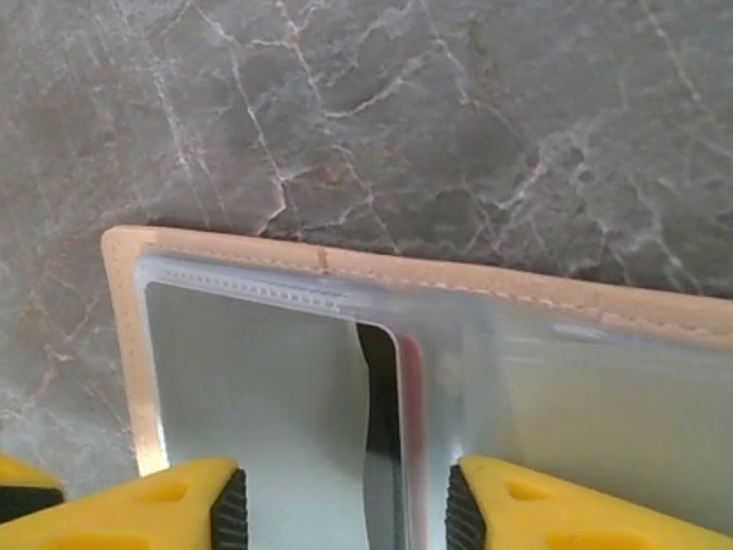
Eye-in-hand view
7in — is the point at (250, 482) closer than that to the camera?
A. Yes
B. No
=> A.
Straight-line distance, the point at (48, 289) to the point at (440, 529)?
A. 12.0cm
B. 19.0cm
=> A.
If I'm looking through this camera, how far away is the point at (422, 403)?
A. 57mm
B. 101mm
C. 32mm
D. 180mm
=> B.
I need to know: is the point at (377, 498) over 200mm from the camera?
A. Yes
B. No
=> B.
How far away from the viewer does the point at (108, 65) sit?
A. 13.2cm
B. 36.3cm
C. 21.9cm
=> A.
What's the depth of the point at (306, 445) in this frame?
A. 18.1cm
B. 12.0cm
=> B.
